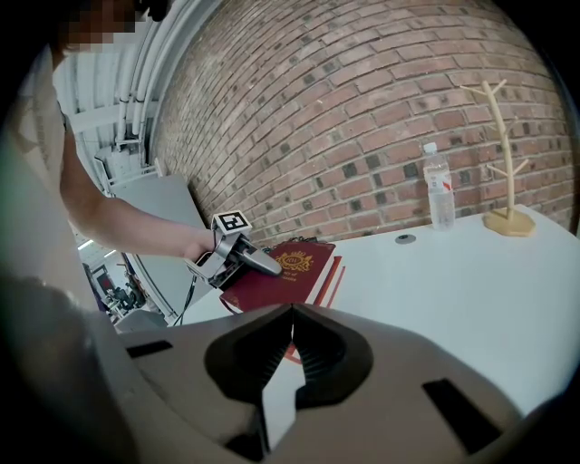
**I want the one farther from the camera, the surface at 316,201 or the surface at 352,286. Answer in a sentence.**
The more distant is the surface at 316,201.

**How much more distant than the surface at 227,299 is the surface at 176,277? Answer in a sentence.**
Depth difference is 0.355 m.

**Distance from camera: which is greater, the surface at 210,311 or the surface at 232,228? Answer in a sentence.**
The surface at 210,311 is more distant.

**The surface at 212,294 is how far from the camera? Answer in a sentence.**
It's 0.533 m away.

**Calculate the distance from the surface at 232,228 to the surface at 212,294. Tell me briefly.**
Around 0.450 m, point to point.

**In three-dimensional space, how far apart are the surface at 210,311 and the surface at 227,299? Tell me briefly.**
Straight line: 0.312 m.

